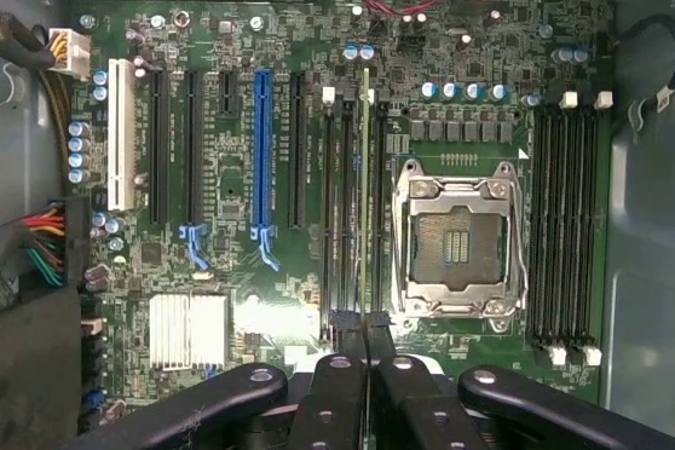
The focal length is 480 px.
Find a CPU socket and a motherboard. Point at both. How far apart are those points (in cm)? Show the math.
CPU socket: pixel (459, 267), depth ≈ 28.2 cm
Motherboard: pixel (292, 165), depth ≈ 27.9 cm
Gap across the image ≈ 11.6 cm
Depth gap = 28.2 - 27.9 = 0.3 cm
Total distance = √(gap across the image² + depth gap²) = √(11.6² + 0.3²) = 11.6 cm
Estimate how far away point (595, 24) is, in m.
0.28
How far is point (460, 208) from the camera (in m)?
0.28
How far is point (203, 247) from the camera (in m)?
0.28
